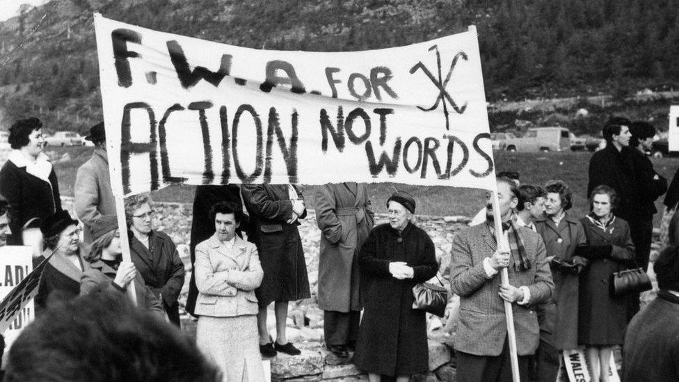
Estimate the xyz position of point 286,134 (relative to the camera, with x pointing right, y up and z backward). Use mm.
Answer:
(-353, 374, -5289)

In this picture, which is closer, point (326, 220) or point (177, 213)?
point (326, 220)

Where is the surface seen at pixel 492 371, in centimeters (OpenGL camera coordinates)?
(112, -131, -580)

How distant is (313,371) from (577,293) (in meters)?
2.34

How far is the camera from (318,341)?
23.3ft

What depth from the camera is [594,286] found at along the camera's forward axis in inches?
267

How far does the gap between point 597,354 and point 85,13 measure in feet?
34.9

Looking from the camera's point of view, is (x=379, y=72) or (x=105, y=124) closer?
(x=105, y=124)

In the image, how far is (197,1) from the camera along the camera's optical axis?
1473 centimetres

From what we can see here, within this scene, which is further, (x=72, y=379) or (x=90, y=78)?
(x=90, y=78)

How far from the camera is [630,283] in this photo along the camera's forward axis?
666cm

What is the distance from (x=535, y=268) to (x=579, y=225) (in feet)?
3.46

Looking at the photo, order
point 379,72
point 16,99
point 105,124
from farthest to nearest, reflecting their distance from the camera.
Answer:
point 16,99 > point 379,72 > point 105,124

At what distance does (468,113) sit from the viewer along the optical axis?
18.3ft

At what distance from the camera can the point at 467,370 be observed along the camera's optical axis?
5.84m

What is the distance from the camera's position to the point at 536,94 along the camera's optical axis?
43.9 feet

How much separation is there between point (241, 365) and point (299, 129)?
1.79m

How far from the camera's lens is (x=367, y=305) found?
622 cm

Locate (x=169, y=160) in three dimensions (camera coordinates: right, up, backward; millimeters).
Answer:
(-1036, 186, -4848)

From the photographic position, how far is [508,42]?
45.2ft

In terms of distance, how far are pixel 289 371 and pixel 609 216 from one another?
3.04 metres

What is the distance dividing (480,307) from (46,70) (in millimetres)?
10690

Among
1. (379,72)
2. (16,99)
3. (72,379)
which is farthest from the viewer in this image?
(16,99)
